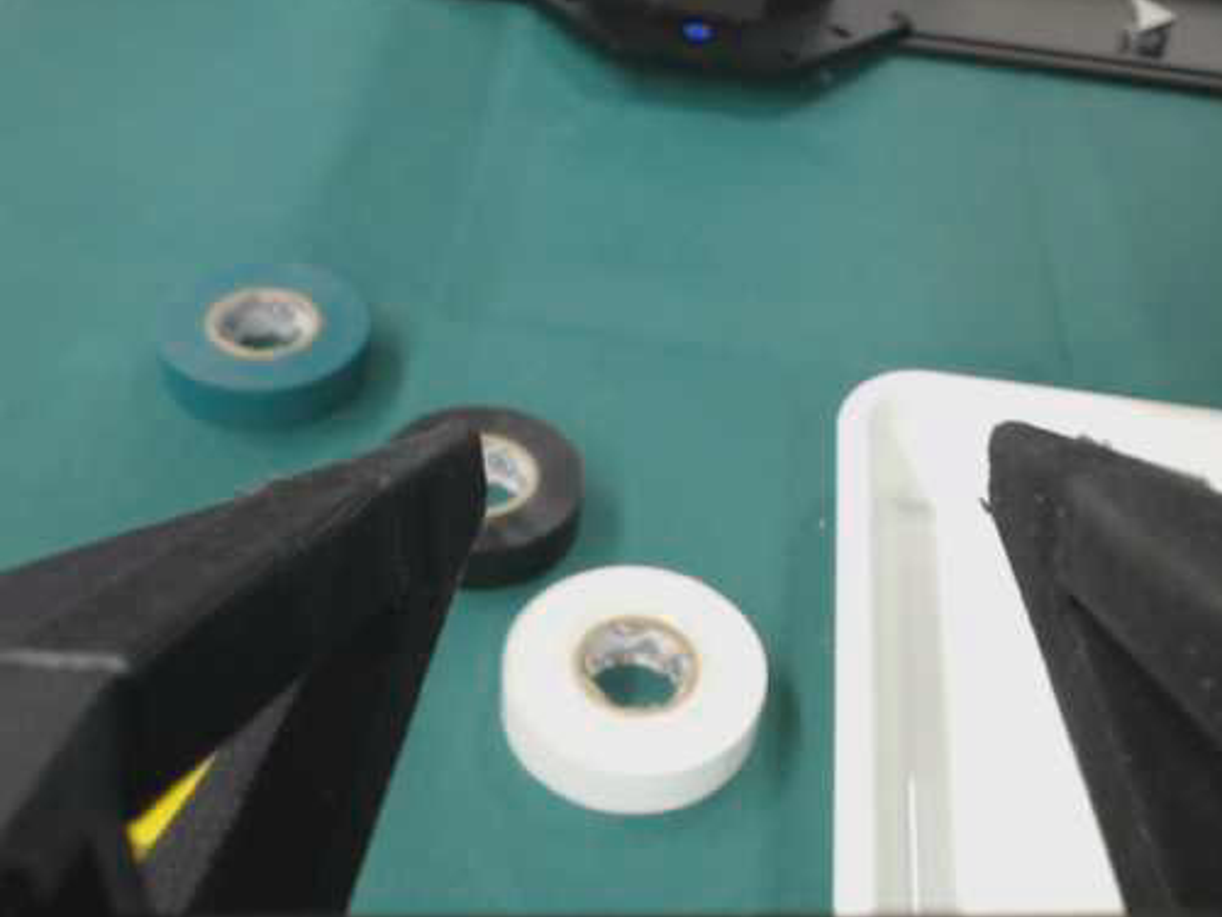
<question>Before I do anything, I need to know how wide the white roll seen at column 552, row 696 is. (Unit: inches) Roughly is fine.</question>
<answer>3 inches.</answer>
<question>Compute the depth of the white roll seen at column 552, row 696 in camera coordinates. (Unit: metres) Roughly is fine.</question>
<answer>0.44 metres.</answer>
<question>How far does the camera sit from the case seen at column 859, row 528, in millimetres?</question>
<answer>479 millimetres.</answer>
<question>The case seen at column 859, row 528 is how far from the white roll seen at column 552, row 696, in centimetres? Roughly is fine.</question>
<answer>11 centimetres.</answer>
